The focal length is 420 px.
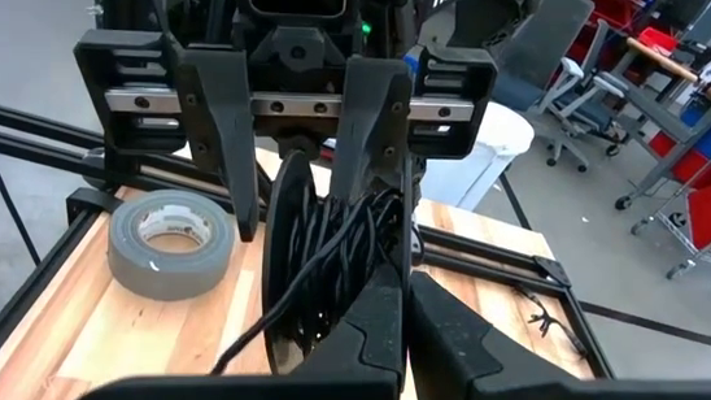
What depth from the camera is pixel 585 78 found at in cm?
320.5

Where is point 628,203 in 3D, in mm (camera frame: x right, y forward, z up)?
(2115, 3184, -26)

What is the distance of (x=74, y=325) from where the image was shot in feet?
1.357

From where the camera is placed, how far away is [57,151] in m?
0.559

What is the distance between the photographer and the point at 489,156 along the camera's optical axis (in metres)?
1.743

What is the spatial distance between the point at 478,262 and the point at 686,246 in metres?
2.748

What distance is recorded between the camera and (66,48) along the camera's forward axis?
2.162 metres

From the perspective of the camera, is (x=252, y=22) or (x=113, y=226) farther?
(x=113, y=226)

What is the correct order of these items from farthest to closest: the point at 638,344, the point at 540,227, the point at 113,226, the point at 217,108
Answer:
the point at 540,227
the point at 638,344
the point at 113,226
the point at 217,108

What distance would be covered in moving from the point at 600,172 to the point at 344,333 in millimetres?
4155

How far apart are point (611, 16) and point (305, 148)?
453.5 cm

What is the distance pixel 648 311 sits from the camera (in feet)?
7.375

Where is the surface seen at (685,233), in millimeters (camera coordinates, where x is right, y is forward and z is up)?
(2210, 2730, -221)

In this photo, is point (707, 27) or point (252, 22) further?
point (707, 27)

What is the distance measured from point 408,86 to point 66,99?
85.06 inches

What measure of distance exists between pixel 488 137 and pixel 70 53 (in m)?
2.059

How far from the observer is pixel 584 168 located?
3.493 metres

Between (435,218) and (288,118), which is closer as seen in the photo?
(288,118)

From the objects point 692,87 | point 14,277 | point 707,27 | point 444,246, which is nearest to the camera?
point 444,246

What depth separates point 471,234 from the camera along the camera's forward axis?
2.560 feet

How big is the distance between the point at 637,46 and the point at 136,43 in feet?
13.805

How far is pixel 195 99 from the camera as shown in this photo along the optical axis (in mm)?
171

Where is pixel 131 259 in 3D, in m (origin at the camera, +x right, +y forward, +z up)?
(-0.232, 0.437, -0.062)
